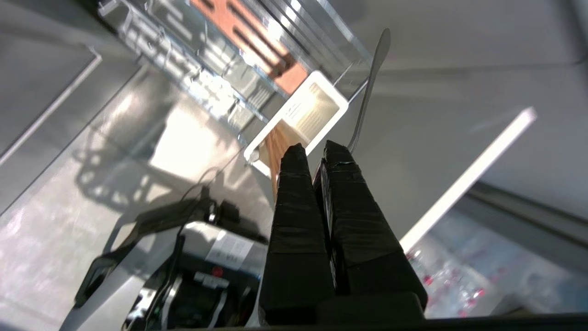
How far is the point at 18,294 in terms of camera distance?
97.4 cm

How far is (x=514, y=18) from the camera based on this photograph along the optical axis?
30.3cm

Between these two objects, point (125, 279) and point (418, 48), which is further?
point (125, 279)

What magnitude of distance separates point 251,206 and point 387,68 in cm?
67.2

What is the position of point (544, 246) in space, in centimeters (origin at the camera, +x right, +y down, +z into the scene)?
(46.3, 14.4, 54.0)

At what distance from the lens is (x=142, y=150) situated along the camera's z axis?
0.914m

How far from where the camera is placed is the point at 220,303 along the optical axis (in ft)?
3.000

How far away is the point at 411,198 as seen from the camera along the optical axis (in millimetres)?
320

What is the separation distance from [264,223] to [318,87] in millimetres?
748

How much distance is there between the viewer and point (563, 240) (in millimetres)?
520

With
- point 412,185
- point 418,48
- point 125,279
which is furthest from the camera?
point 125,279

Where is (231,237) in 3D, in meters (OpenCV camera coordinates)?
(-0.167, 0.192, 0.822)

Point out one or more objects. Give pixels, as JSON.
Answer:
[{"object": "slim metal utensil", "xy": [370, 87]}, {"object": "pull-out dish rack", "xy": [207, 69]}]

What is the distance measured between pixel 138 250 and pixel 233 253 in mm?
248

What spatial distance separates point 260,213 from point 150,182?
38.2 centimetres

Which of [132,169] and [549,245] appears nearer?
[549,245]

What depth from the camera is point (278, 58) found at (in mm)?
428

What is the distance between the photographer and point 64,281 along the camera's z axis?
1.004m
